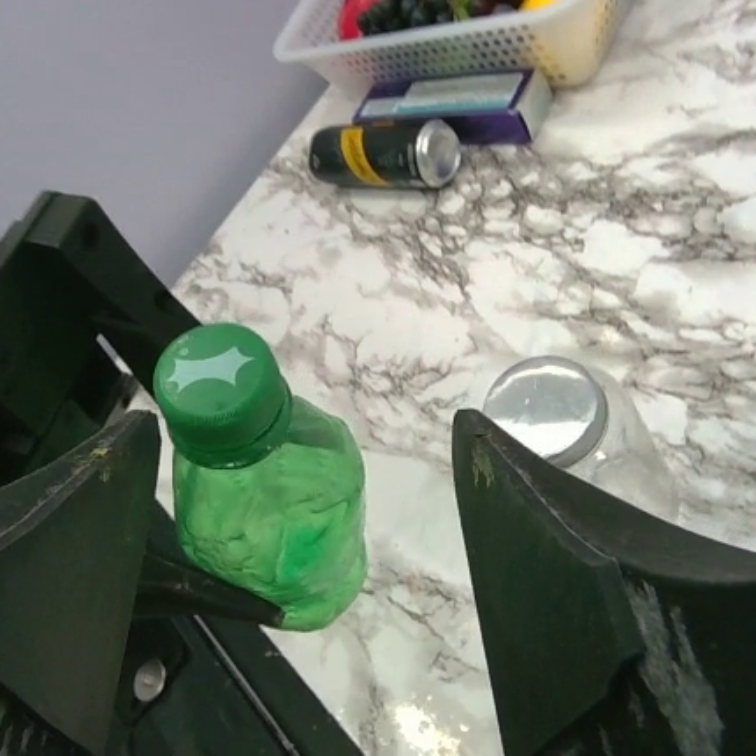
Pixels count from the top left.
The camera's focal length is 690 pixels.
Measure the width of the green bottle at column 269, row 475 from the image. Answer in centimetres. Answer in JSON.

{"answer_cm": 5.5}

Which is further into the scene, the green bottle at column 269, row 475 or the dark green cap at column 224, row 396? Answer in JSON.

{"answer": "green bottle"}

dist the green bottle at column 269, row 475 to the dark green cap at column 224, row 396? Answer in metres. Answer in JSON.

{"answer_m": 0.038}

